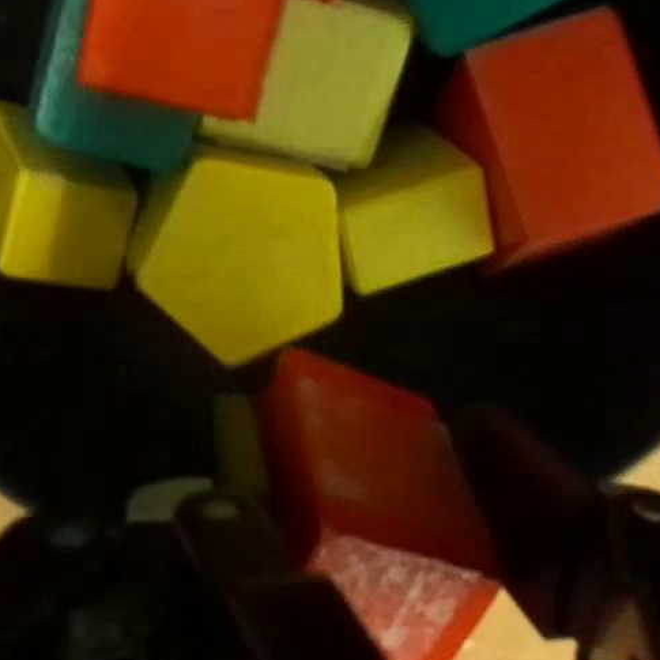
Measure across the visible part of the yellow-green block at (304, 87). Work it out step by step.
Actual span ≈ 2.6 cm
Edges: (284, 156), (330, 2)
Span in the image = √((330 − 284)² + (156 − 2)²) = 161 px
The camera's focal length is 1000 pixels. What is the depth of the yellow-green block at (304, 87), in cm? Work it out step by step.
Depth = focal length × actual span / span in the image = 1000 × 2.6 / 161 = 16.1 cm
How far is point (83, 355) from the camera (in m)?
0.202
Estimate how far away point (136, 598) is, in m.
0.116
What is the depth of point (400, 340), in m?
0.215
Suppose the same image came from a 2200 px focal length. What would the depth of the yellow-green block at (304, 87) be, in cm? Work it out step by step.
Depth = focal length × actual span / span in the image = 2200 × 2.6 / 161 = 35.5 cm
